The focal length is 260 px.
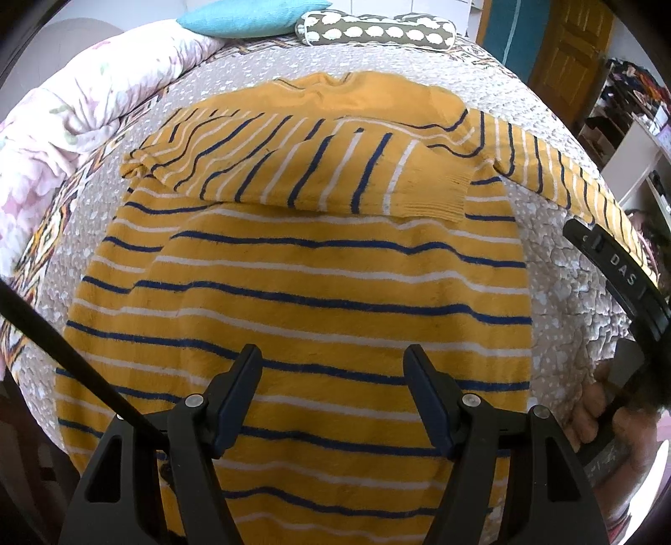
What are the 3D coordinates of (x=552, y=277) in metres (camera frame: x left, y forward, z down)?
(-0.185, 0.159, -0.003)

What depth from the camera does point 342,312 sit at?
0.481 feet

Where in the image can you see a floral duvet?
[84,109]

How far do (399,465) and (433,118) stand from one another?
12.30 inches

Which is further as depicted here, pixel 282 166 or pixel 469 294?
pixel 282 166

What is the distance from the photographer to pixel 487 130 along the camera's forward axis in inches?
9.46

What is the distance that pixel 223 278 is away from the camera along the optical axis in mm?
155

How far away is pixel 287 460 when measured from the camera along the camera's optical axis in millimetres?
108

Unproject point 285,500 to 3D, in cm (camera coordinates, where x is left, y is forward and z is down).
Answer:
(2.6, 9.9, 11.7)

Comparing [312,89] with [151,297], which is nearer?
[151,297]

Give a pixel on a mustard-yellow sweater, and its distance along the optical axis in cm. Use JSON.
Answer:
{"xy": [302, 302], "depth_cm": 15.0}

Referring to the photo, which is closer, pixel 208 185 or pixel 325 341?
pixel 325 341

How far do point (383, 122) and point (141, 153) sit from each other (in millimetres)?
252

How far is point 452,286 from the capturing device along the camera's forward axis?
0.462ft

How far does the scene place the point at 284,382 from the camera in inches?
5.00

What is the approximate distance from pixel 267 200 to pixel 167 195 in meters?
0.12

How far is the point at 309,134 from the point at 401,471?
0.26 m

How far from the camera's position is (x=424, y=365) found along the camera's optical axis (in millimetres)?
93

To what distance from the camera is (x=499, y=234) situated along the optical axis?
0.545ft
